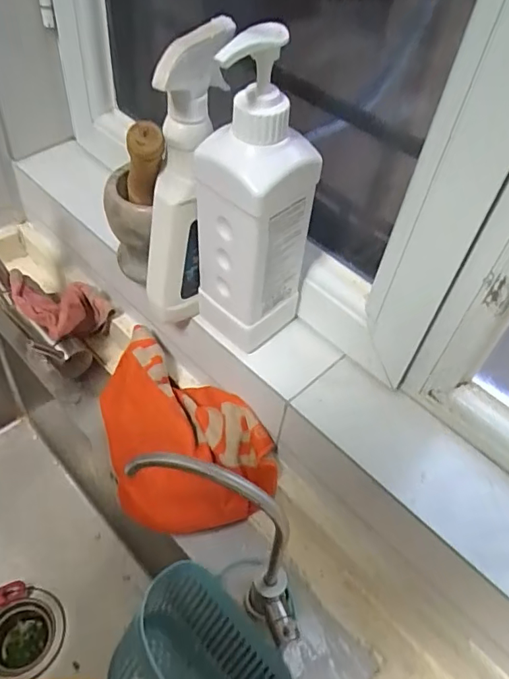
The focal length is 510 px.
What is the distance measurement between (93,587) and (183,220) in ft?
1.754

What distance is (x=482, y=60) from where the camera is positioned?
30.3 cm

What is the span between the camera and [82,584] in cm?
71.1

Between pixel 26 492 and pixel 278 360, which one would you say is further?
pixel 26 492

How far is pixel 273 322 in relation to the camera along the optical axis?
0.515m

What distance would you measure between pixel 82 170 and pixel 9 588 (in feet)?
1.866

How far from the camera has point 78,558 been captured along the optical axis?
73.5 cm

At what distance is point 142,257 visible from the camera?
54.6 centimetres

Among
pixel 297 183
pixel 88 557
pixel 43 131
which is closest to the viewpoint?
pixel 297 183

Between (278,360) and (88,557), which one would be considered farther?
(88,557)

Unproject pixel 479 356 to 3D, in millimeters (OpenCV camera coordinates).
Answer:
(194, 15, 441)

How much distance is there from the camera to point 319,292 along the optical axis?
1.700 feet

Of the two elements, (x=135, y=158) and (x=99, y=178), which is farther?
(x=99, y=178)

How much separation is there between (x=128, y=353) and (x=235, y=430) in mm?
167

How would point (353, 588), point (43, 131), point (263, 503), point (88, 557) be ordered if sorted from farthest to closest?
point (43, 131) → point (88, 557) → point (353, 588) → point (263, 503)

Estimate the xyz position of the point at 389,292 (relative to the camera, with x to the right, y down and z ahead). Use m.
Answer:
(0.118, -0.041, 0.447)

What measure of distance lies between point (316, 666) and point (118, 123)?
2.073 feet

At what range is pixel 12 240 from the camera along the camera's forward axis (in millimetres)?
767

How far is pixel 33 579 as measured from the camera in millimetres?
718

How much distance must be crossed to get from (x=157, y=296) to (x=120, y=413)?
143mm

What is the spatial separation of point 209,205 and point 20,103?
66.8 centimetres

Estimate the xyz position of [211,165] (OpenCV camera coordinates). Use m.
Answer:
(-0.032, -0.130, 0.382)

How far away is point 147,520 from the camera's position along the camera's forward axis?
0.568 meters
